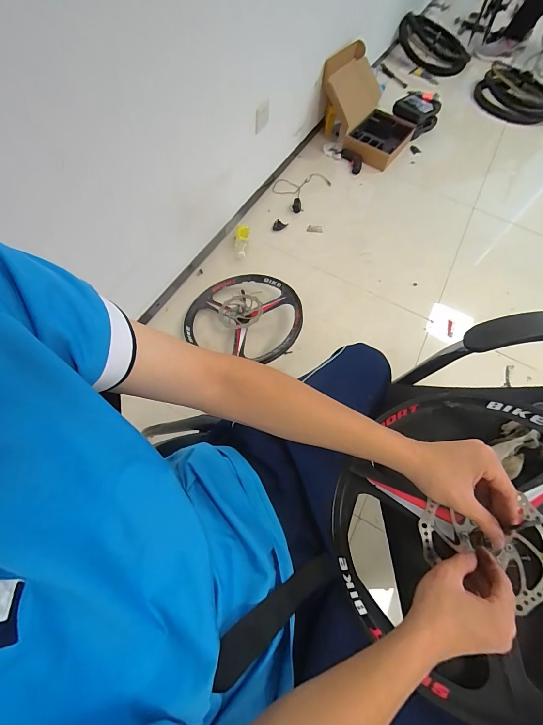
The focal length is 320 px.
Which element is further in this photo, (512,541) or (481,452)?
(512,541)

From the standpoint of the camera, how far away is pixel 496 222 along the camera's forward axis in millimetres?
1631

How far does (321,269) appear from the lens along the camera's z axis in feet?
4.503

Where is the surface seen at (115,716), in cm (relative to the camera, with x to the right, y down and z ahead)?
(-11.3, 25.5, 23.2)

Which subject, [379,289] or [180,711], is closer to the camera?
[180,711]

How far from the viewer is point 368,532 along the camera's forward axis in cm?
92.8

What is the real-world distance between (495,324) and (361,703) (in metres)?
0.490

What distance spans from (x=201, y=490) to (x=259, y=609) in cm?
13.9

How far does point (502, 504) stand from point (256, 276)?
41.47 inches

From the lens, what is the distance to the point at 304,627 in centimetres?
39.9

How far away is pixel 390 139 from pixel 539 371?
145.3cm

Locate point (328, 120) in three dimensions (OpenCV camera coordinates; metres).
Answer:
(0.313, -1.340, 1.787)

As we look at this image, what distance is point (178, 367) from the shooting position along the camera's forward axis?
0.313m

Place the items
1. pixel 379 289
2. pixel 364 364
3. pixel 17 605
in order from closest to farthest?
pixel 17 605
pixel 364 364
pixel 379 289

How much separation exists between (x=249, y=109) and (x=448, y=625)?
152.8 centimetres

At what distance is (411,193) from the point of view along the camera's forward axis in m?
1.670

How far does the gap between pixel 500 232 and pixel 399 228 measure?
0.531m

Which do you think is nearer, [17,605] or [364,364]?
[17,605]

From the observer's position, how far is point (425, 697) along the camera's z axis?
40.9 cm

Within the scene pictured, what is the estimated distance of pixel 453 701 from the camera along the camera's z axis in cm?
40.6

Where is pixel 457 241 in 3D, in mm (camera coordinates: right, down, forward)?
(895, -584, 1554)

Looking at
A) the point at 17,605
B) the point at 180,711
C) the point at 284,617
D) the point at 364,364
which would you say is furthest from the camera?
the point at 364,364

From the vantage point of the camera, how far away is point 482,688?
0.412 metres
